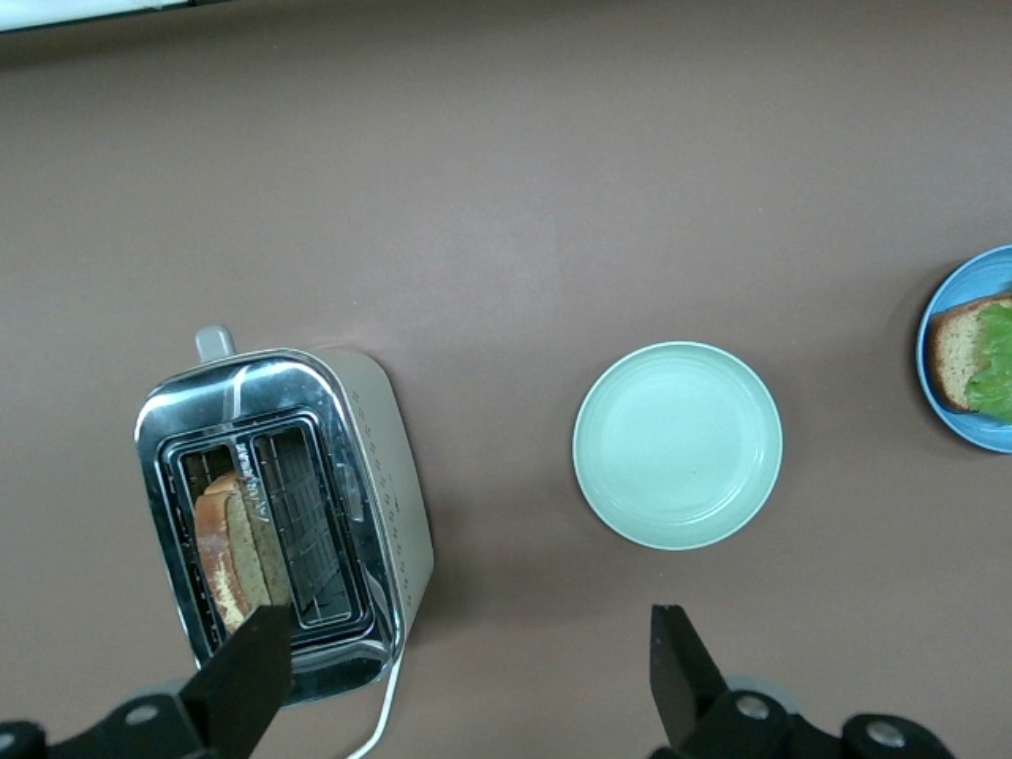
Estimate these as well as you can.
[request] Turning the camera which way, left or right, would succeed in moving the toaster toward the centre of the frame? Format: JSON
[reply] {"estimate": "left"}
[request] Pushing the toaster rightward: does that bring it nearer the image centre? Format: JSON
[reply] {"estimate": "yes"}
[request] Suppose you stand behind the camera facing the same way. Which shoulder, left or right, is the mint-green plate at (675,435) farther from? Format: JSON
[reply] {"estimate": "left"}
